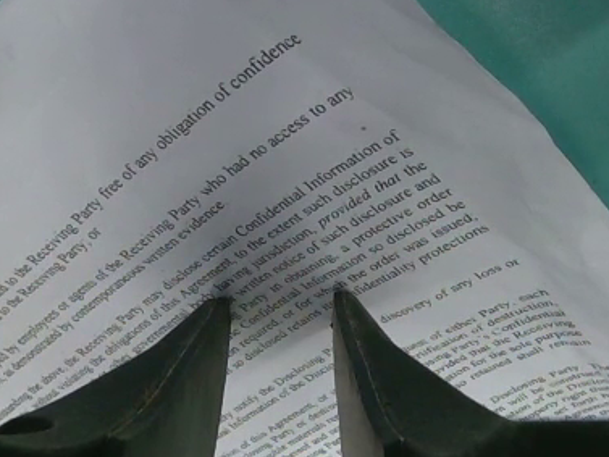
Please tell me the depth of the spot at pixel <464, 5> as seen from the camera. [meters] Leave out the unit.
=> 0.106
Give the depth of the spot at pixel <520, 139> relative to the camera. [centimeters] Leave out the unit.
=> 12.2
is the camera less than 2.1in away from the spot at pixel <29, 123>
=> No
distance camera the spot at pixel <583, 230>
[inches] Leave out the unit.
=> 5.4
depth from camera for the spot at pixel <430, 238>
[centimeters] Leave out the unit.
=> 13.6
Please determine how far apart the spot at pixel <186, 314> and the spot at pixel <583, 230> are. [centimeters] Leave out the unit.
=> 9.2
